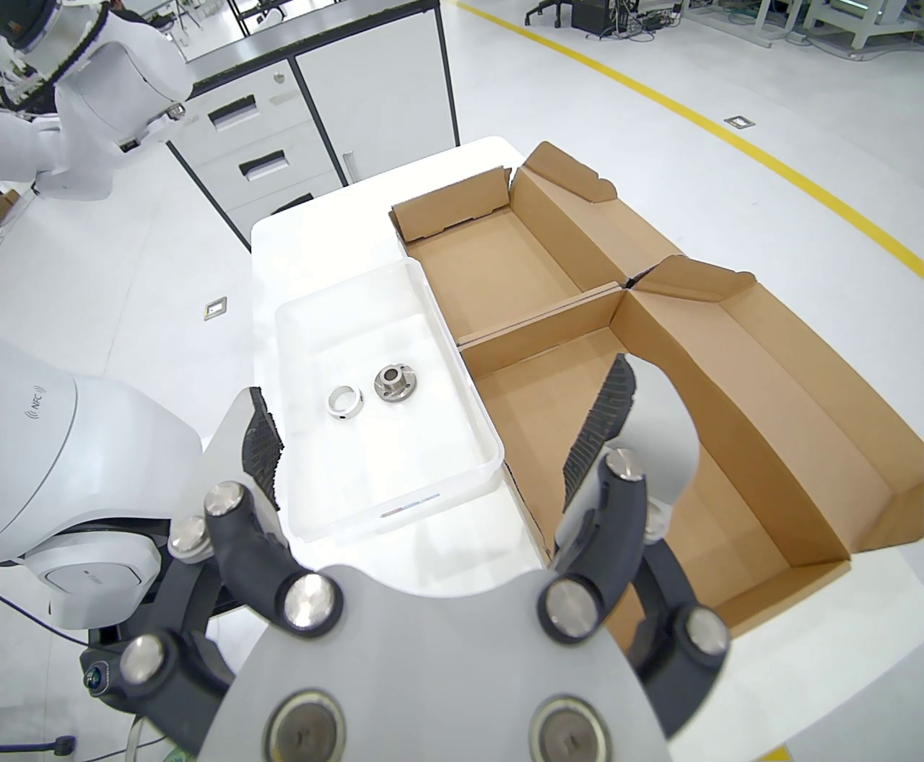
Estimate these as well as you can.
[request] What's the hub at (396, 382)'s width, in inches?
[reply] Roughly 2.2 in.
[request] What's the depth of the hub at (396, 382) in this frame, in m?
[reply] The hub at (396, 382) sits about 0.438 m away.
